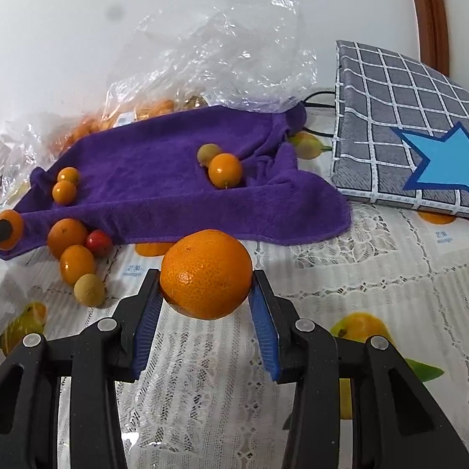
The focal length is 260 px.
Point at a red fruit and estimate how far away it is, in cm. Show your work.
Position in the image: (99, 241)
Edges: (89, 233), (108, 252)
Span in the image = √((108 - 89)² + (252 - 233)²) = 27 px
Real span ≈ 2.3 cm
Depth = focal length × real span / span in the image = 260 × 2.3 / 27 = 22.1 cm
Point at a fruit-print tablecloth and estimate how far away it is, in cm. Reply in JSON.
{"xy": [409, 282], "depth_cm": 12.3}
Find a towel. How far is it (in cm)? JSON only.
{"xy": [159, 169], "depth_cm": 30.2}
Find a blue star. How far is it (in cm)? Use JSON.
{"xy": [422, 144], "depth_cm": 18.7}
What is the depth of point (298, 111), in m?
0.29
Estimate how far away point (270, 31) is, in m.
0.26
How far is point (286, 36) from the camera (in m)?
0.26
